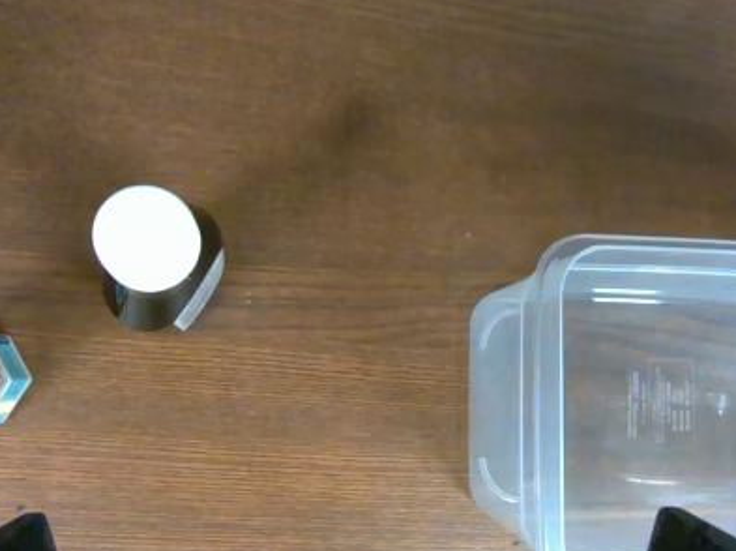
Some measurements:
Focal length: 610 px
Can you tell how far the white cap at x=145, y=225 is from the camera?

17.8 centimetres

